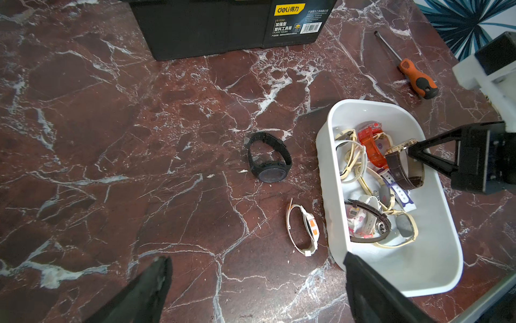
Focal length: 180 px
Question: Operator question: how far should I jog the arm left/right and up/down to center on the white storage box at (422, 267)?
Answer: 222 mm to the right, 141 mm down

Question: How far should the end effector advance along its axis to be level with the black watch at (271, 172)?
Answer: 157 mm

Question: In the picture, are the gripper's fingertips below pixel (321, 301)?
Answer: No

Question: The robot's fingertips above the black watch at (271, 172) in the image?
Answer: No

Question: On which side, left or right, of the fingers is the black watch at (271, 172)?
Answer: Right

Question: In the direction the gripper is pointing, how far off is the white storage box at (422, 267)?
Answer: 93 mm

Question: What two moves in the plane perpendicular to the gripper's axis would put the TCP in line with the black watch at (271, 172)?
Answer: 19 mm to the right, 40 mm down

